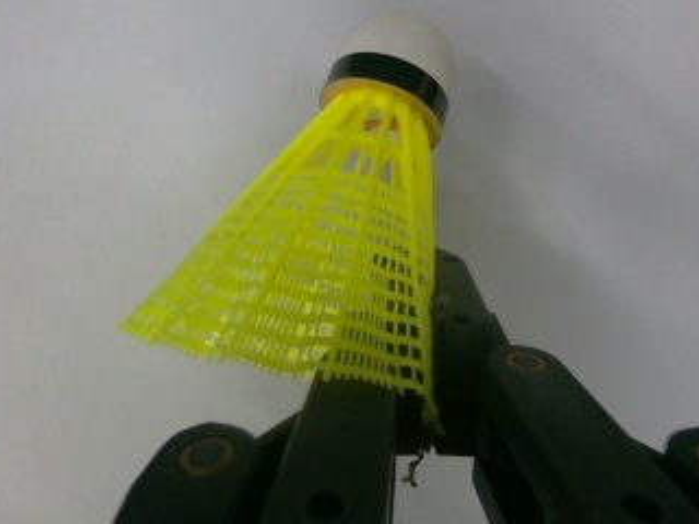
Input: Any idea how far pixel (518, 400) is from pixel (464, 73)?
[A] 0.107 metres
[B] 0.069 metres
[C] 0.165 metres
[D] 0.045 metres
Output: [A]
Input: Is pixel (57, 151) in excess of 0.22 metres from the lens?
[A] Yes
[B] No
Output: [B]
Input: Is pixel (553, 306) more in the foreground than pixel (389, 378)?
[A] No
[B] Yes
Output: [A]
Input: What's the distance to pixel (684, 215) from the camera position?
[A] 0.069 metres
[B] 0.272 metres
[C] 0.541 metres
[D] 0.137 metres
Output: [D]
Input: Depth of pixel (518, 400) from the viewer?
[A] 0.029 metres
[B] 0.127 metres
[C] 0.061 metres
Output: [C]
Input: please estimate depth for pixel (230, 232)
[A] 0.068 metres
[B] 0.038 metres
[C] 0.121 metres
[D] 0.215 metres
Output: [A]
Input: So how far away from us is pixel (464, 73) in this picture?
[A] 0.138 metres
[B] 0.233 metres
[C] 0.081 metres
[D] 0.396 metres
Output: [A]
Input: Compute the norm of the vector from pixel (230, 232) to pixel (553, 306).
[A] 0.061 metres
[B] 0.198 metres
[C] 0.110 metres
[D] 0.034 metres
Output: [C]
